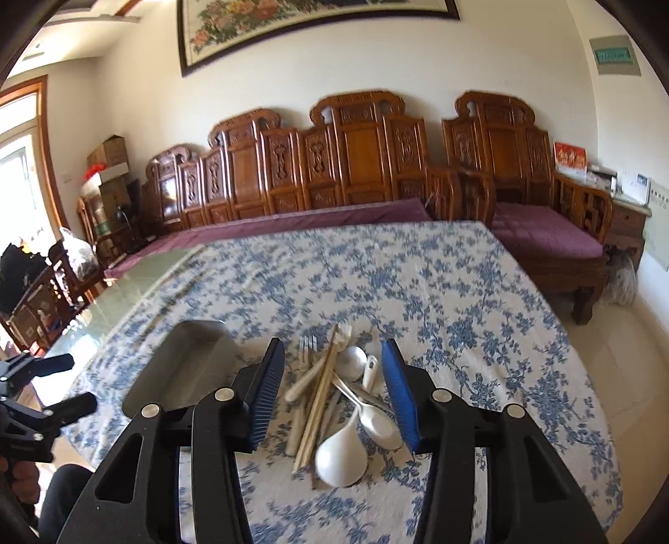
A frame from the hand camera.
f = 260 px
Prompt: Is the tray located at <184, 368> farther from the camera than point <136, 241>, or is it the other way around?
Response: Point <136, 241>.

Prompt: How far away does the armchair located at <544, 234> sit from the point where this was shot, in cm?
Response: Around 73.5 cm.

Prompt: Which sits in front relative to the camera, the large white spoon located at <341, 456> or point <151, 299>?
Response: The large white spoon located at <341, 456>.

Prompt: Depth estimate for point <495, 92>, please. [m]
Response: Around 0.945 m.

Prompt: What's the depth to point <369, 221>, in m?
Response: Around 1.109 m.

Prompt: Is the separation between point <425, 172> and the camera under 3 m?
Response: Yes.

